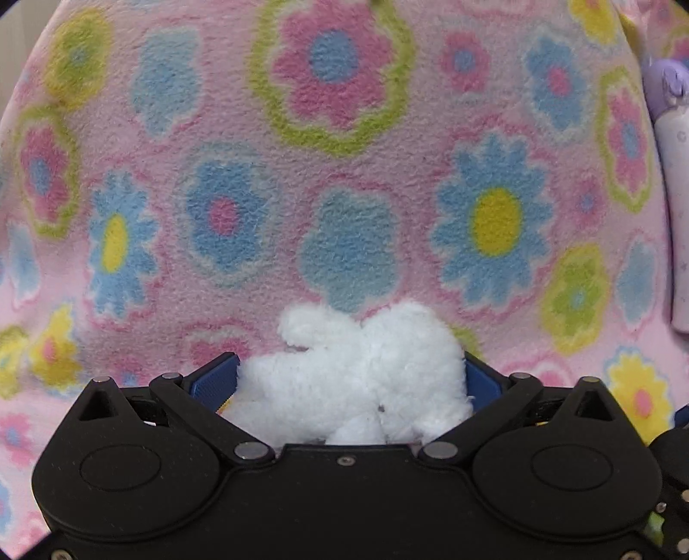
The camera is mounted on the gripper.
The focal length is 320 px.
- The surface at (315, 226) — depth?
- approximately 13.0 cm
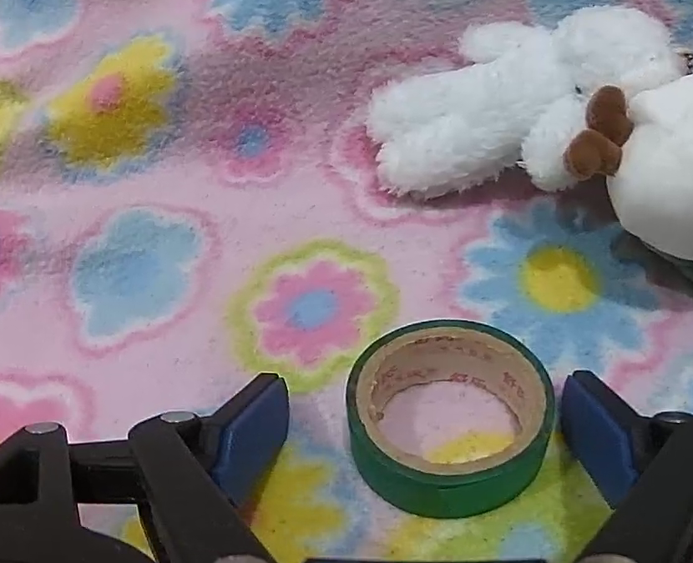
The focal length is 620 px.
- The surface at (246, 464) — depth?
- approximately 12.0 cm
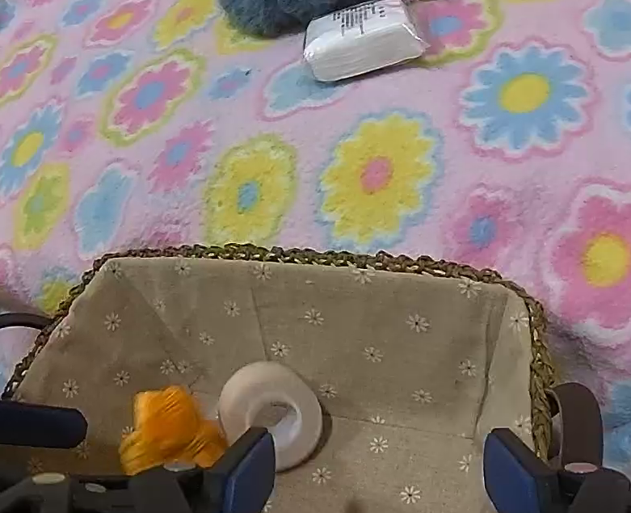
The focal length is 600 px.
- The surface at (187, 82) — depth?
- approximately 36.9 cm
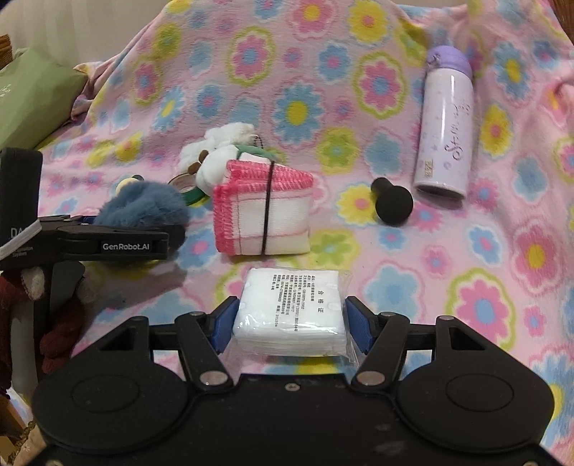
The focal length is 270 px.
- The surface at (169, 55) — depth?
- approximately 29.1 cm
